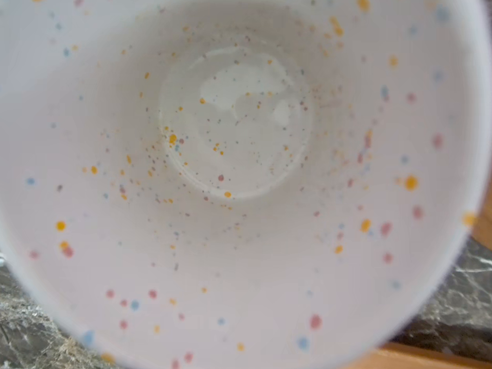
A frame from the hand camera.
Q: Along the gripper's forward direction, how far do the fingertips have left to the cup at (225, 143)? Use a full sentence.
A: In the gripper's forward direction, the gap from the tips to the cup at (225, 143) measures 56 millimetres.
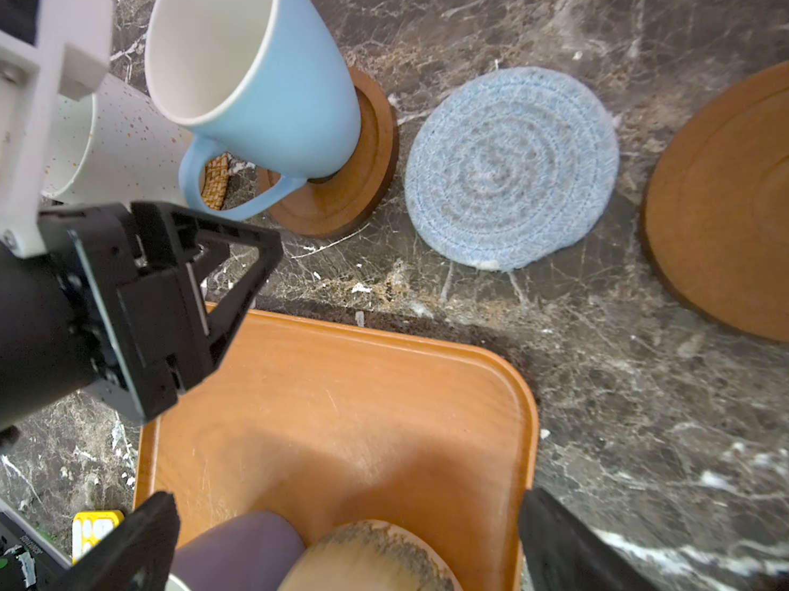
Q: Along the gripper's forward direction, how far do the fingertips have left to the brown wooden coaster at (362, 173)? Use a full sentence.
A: In the gripper's forward direction, the gap from the tips to the brown wooden coaster at (362, 173) measures 185 millimetres.
